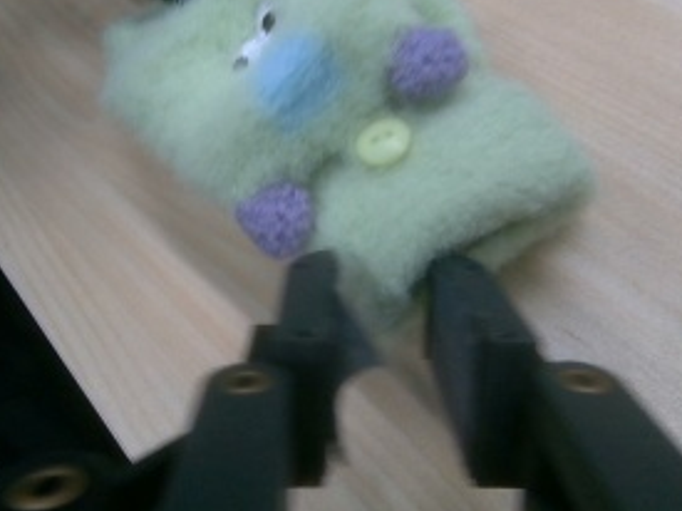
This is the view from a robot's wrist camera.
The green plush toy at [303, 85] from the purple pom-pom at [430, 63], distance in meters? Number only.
0.029
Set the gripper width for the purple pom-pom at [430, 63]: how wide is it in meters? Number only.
0.013
